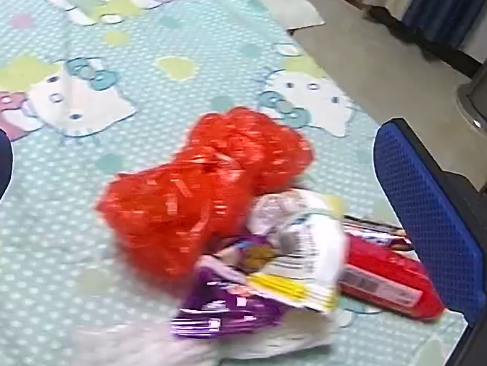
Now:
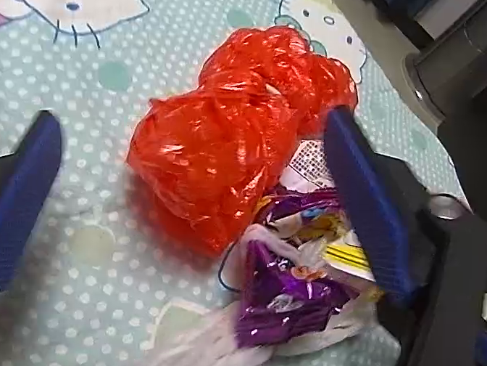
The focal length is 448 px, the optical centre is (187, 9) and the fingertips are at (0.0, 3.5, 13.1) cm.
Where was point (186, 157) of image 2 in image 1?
[140, 213]
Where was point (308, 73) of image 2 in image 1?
[259, 141]
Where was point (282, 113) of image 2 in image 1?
[229, 175]
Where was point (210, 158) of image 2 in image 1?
[158, 213]
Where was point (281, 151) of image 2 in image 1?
[232, 203]
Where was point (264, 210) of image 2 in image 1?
[222, 247]
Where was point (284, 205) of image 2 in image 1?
[238, 242]
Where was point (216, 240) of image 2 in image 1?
[173, 271]
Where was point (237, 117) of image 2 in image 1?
[185, 181]
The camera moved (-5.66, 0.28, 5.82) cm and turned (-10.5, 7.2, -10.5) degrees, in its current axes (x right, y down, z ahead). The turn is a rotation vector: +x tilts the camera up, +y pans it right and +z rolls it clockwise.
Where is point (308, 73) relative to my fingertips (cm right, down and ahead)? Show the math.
Match in image 1: (259, 141)
Lens distortion: small
Corrected for the turn = (259, 141) rotated by (10.5, -7.2, 10.5) degrees = (184, 60)
Disparity in x = 184 - 308 = -124 px
Pixels from centre = 184 - 187 = -3 px
Depth = (focal length * move right - pixels from centre * move ahead) / disparity = (448 * (-5.66) - (-3) * 5.82) / (-124) = (-2535.68 - (-17.46)) / (-124) = -2518.22 / (-124) = 20.3 cm
Right of the camera ≈ 5.7 cm
Down from the camera ≈ 3.0 cm
From the fingertips = (right, down, depth) - fingertips = (5.7, 3.0, 20.3) - (0.0, 3.5, 13.1) = (5.7, -0.5, 7.2) cm
Would closing now pinch that exact spot? no
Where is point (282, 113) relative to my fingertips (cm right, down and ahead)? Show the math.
Match in image 1: (229, 175)
Lens distortion: small
Corrected for the turn = (229, 175) rotated by (10.5, -7.2, 10.5) degrees = (150, 86)
Disparity in x = 150 - 282 = -132 px
Pixels from centre = 150 - 187 = -37 px
Depth = (focal length * move right - pixels from centre * move ahead) / disparity = (448 * (-5.66) - (-37) * 5.82) / (-132) = (-2535.68 - (-215.34)) / (-132) = -2320.34 / (-132) = 17.6 cm
Right of the camera ≈ 3.9 cm
Down from the camera ≈ 4.2 cm
From the fingertips = (right, down, depth) - fingertips = (3.9, 4.2, 17.6) - (0.0, 3.5, 13.1) = (3.9, 0.7, 4.5) cm
Would closing now pinch that exact spot? no
